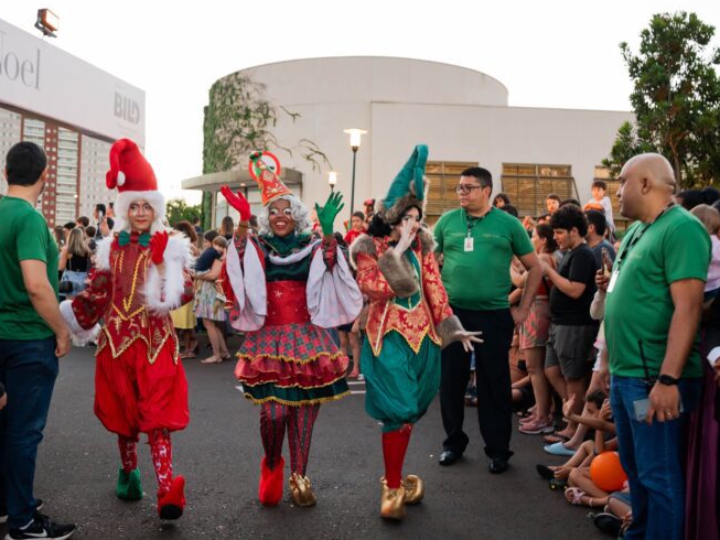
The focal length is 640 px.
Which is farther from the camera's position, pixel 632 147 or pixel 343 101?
pixel 343 101

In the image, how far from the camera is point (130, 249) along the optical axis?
13.2 ft

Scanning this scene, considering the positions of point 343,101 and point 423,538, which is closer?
point 423,538

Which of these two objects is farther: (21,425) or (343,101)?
(343,101)

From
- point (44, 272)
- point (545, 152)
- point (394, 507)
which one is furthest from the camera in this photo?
point (545, 152)

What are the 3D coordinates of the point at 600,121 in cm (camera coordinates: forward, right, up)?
(2849, 1039, 646)

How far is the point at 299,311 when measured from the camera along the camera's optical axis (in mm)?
4274

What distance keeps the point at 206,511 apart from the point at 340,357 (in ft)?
4.31

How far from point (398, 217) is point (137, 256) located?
171 centimetres

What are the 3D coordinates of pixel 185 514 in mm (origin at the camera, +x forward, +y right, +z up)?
(4078, -1119, -1562)

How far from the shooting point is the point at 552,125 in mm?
28312

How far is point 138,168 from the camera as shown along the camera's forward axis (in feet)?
13.6

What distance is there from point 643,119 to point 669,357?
20.0m

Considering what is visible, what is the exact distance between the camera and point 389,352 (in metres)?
4.17

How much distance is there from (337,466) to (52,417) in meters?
3.11

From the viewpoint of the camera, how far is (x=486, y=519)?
13.8 ft

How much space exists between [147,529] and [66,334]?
4.23ft

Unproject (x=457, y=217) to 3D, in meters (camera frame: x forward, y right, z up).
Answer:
(5.33, 0.79, 0.43)

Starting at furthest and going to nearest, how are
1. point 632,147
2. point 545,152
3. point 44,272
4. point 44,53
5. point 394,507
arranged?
point 545,152, point 632,147, point 44,53, point 394,507, point 44,272

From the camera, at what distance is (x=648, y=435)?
10.4 ft

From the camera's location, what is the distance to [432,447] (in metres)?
5.73

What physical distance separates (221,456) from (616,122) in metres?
27.3

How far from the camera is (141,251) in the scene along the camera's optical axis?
4011 mm
